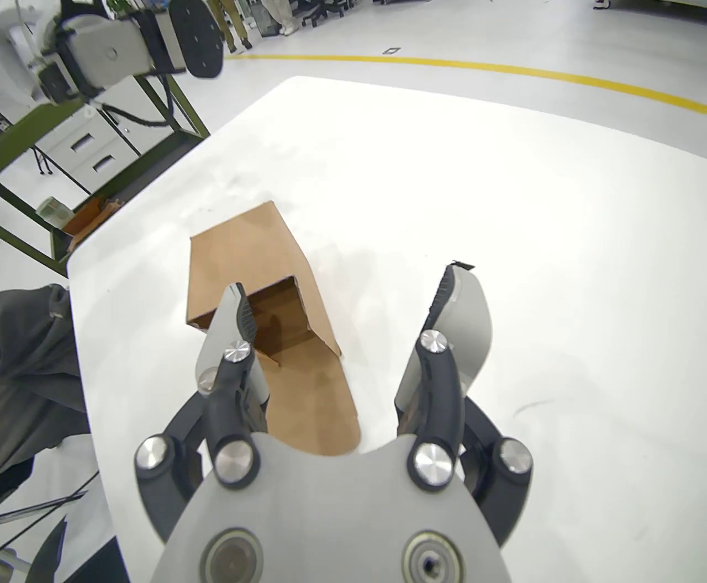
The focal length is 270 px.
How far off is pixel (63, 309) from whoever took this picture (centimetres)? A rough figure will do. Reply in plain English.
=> About 42cm from the camera.
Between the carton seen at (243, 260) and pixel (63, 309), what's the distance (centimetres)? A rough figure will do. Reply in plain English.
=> Looks like 46cm.
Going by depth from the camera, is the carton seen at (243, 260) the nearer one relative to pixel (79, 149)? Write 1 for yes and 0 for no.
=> 1
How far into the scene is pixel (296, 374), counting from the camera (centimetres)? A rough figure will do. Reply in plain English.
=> Roughly 22cm from the viewpoint.
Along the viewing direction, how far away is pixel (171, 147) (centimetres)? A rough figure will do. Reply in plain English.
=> I'd estimate 104cm.
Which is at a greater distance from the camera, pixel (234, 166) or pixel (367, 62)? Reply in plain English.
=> My answer is pixel (367, 62).
